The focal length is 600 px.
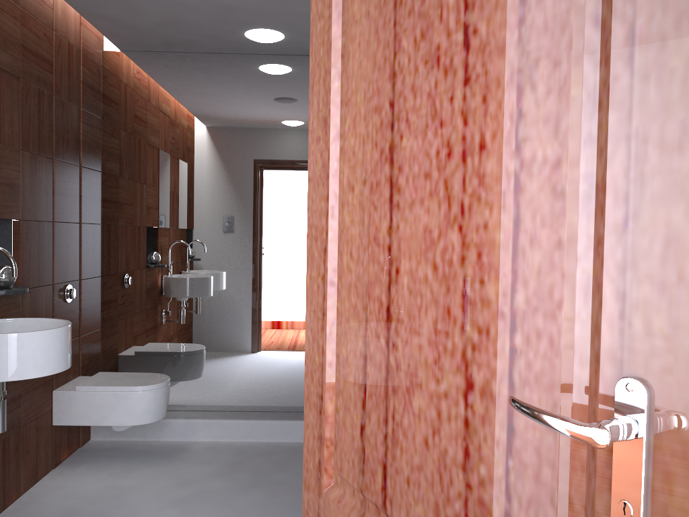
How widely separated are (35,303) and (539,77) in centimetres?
288

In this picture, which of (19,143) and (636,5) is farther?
(19,143)

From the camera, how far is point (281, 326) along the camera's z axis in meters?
3.68

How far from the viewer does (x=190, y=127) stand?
362 cm

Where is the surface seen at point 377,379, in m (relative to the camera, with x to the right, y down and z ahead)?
(0.04, 0.16, 0.78)

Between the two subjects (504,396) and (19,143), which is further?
(19,143)

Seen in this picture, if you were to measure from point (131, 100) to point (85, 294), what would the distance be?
1.19 m

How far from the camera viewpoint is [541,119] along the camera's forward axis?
52 cm

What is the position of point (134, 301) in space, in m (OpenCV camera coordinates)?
(-1.28, 0.26, 3.65)

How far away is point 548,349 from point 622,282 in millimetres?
100

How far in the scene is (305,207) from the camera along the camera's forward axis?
366cm

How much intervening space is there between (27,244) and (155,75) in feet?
4.51

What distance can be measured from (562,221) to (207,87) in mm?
3425

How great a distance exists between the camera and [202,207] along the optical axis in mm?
3642

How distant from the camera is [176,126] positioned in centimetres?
362

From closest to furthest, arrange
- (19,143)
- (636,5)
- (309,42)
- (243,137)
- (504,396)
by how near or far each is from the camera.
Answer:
(636,5) < (504,396) < (19,143) < (309,42) < (243,137)

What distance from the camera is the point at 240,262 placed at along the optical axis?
12.0 ft

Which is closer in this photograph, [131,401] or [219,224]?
[131,401]

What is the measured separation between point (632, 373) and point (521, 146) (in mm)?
223

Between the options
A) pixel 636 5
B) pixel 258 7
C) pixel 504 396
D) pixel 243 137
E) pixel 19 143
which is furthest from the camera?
pixel 243 137

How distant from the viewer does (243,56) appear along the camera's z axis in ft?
11.9

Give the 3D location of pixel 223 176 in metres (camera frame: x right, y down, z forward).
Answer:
(-0.74, -0.50, 3.64)

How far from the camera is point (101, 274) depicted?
365cm
